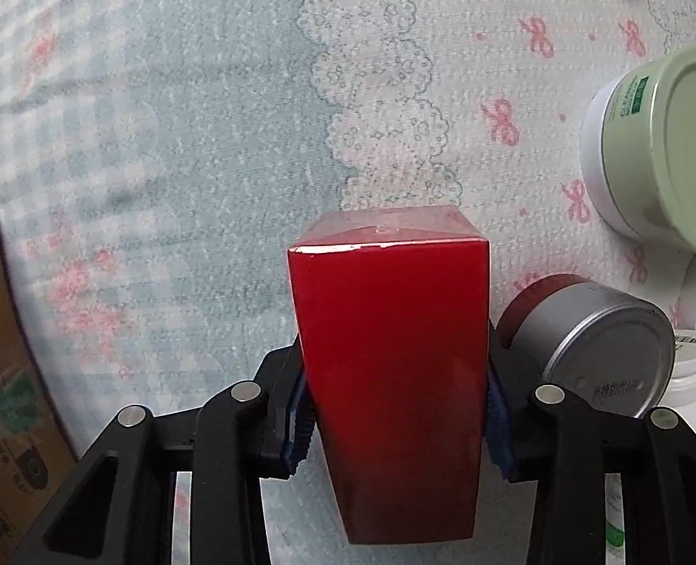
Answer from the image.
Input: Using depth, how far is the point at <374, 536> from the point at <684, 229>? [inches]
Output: 5.4
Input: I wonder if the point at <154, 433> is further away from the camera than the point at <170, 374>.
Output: No
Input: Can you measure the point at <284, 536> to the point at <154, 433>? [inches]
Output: 5.2
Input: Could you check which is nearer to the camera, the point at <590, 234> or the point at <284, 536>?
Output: point at <590, 234>
